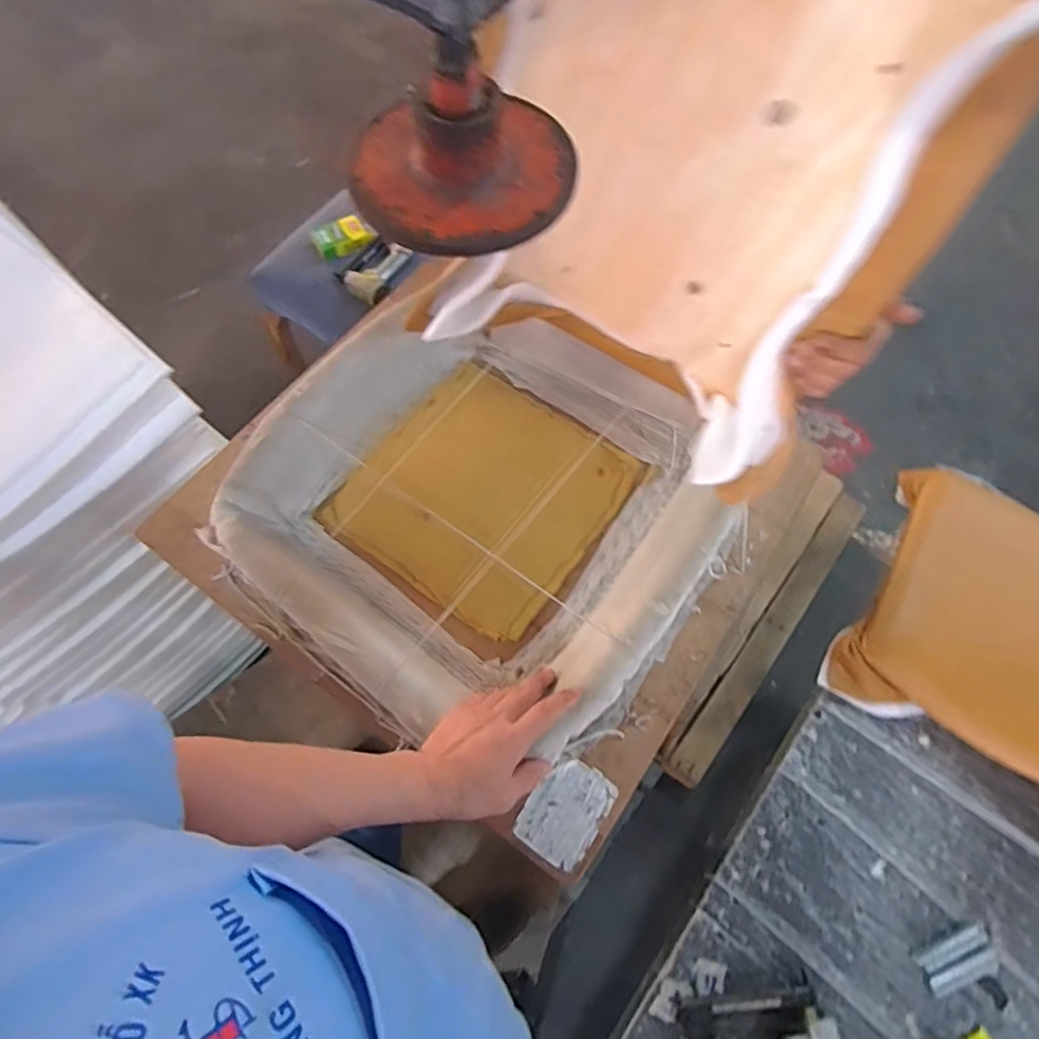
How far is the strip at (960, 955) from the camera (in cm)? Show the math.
Opposite edges: (922, 975), (993, 944)
Real size: about 10.6 cm
Apparent size = sqrt((993 - 922)^2 + (975 - 944)^2) = 77 px
Focal length: about 620 px
Depth = focal length * real size / apparent size = 620 * 10.6 / 77 = 85.4 cm
